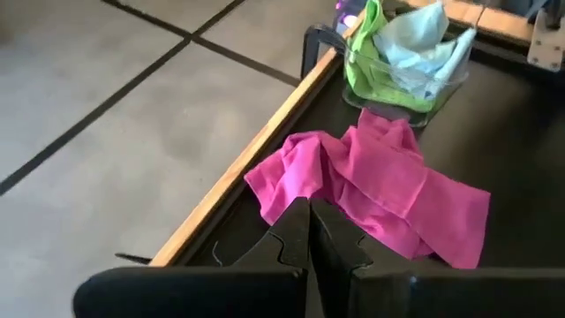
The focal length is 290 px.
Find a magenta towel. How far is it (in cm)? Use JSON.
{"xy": [417, 208], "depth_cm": 34.2}
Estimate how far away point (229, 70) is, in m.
1.81
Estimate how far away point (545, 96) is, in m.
0.49
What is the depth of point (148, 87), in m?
1.73
